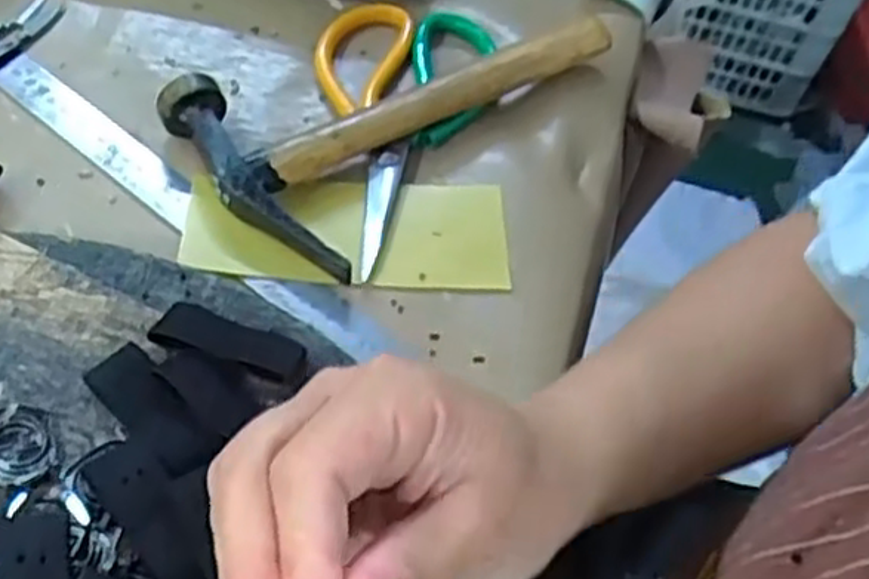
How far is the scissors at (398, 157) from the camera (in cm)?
51.3
